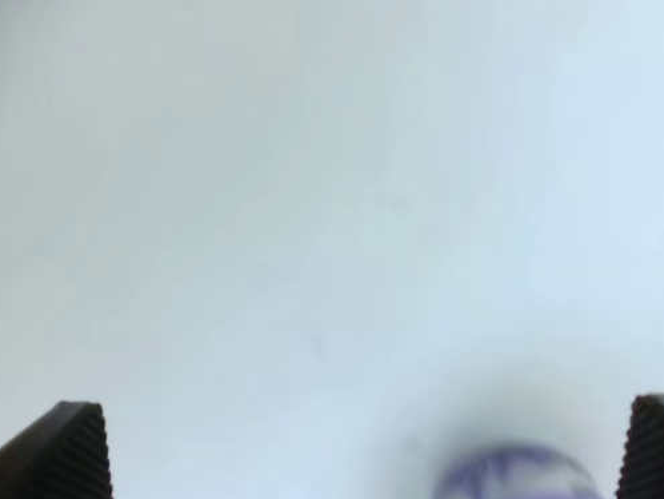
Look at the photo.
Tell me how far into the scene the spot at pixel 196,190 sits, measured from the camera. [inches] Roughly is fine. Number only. 11
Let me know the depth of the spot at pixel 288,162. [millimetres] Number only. 272
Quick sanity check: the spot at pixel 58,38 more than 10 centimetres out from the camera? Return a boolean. True
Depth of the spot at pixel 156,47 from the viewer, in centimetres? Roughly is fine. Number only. 26
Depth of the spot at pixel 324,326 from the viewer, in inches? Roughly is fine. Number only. 11
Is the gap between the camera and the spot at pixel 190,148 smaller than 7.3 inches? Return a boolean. False
